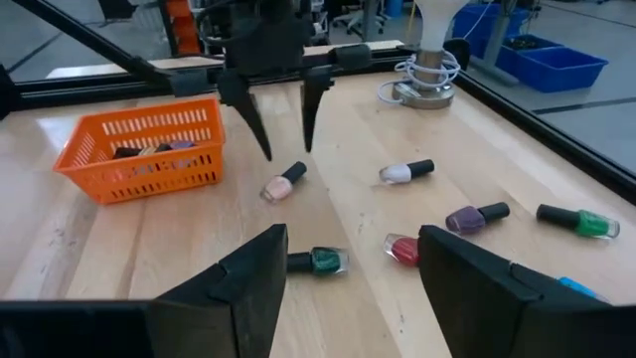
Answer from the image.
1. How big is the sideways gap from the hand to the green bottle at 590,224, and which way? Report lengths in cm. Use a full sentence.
The arm's lateral step to align the jaws with the green bottle at 590,224 is 23.5 centimeters to the right.
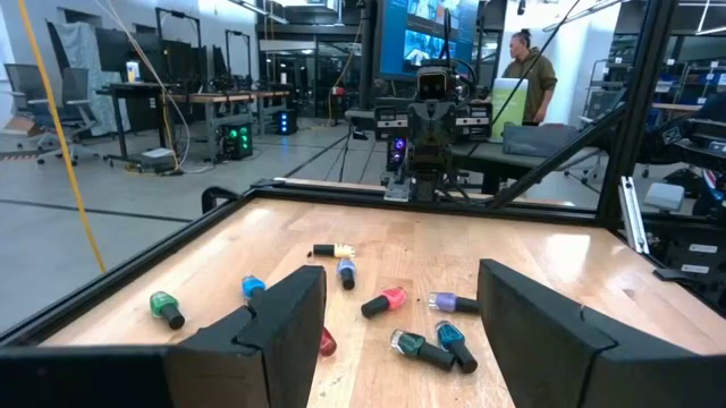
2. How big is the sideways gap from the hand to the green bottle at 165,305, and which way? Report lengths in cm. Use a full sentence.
The arm's lateral step to align the jaws with the green bottle at 165,305 is 22.2 centimeters to the left.
